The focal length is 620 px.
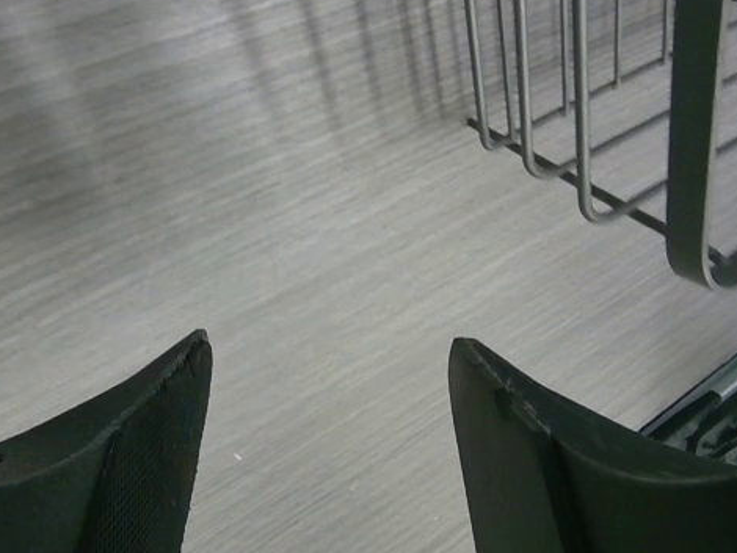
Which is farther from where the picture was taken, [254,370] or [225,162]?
[254,370]

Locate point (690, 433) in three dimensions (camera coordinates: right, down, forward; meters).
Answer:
(0.251, 0.122, 0.486)

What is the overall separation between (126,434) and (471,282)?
21.0 cm

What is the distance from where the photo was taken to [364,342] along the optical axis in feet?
0.84

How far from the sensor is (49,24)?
0.15 metres

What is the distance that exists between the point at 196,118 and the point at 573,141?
176mm

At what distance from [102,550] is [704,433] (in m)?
0.51

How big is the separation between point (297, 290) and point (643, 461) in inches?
6.57

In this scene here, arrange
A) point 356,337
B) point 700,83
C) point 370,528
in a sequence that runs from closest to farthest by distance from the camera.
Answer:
point 700,83 < point 356,337 < point 370,528

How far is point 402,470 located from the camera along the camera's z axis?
1.001 ft

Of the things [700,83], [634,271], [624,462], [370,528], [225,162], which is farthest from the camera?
[634,271]

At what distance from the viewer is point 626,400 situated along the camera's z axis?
0.41m

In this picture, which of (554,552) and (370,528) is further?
(370,528)

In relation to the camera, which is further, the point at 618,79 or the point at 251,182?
the point at 618,79

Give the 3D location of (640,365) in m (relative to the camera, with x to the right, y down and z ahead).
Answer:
(0.175, 0.058, 0.402)

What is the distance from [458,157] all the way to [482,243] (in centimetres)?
4.5

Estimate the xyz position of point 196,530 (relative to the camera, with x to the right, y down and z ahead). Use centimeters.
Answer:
(-6.9, 10.2, 24.6)

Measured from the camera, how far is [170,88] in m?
0.17

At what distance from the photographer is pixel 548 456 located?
8.2 centimetres

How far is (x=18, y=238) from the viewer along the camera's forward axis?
168 millimetres

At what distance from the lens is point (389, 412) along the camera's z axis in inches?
11.14

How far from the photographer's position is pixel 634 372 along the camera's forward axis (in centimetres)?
40.0
